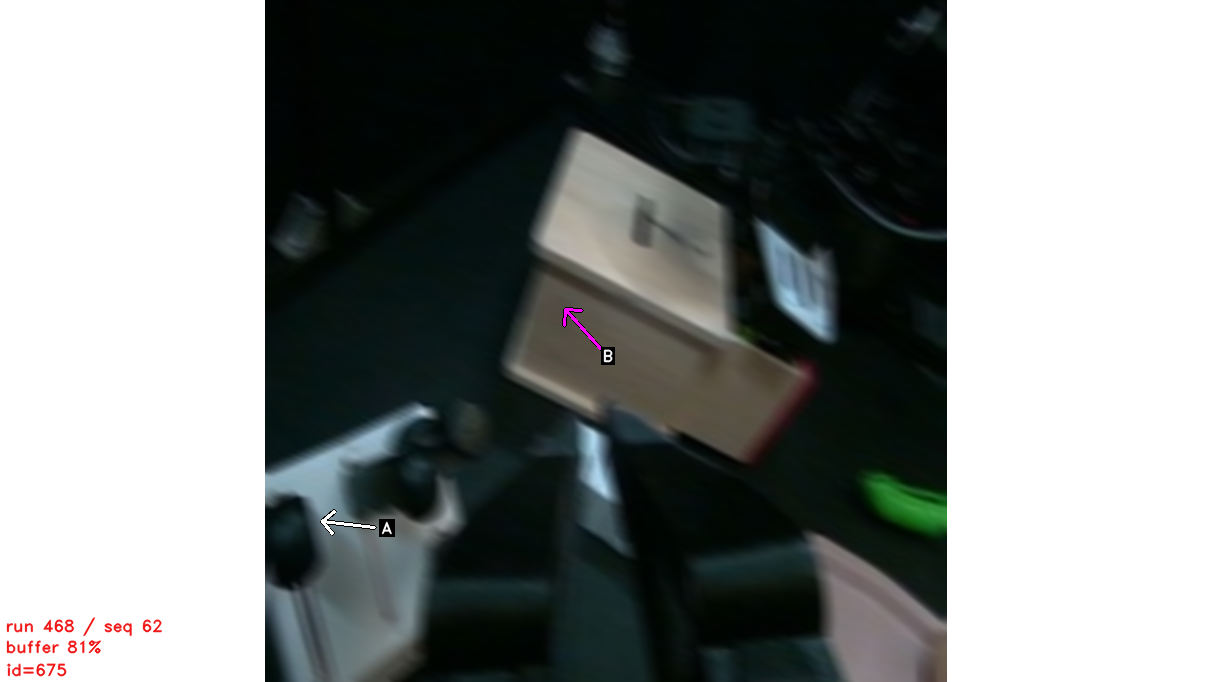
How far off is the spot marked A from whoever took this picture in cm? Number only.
16.1
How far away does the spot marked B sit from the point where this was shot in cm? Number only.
35.4
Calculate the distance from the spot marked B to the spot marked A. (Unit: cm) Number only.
21.4
